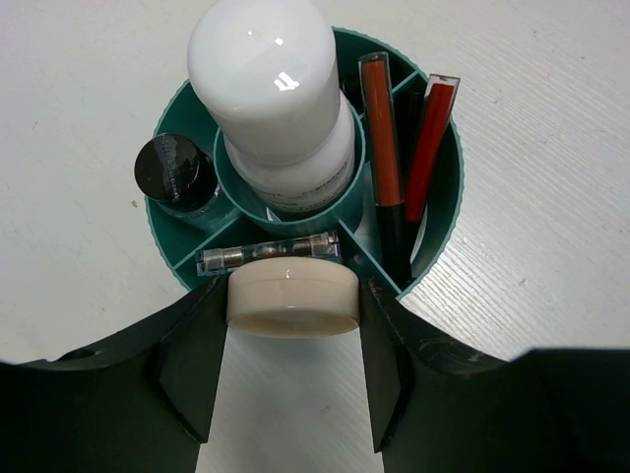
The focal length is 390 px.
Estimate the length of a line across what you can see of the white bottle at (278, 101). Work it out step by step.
Actual size ≈ 3.3 cm
Edge pixels: (214, 117), (338, 88)
Size in pixels = √((338 - 214)² + (117 - 88)²) = 127 px
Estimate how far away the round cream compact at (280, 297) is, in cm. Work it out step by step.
Actual size ≈ 4.6 cm
Edge pixels: (227, 297), (357, 297)
Size in pixels = 357 - 227 = 130 px
Depth = focal length · actual size / size in pixels = 390 · 4.6 / 130 = 13.8 cm
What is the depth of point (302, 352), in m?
0.255
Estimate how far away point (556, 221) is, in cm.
25.0
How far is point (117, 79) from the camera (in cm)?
30.7
